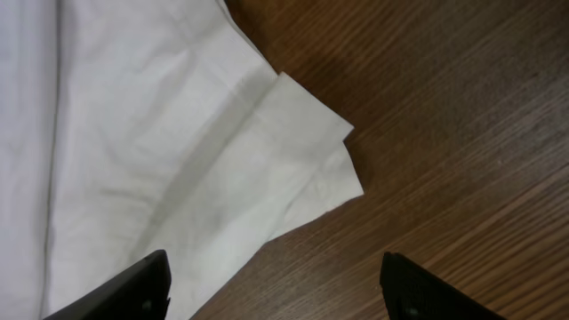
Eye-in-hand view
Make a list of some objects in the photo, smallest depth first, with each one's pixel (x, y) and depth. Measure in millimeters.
- white cloth: [28, 28]; 172 mm
- white cloth: [174, 134]; 179 mm

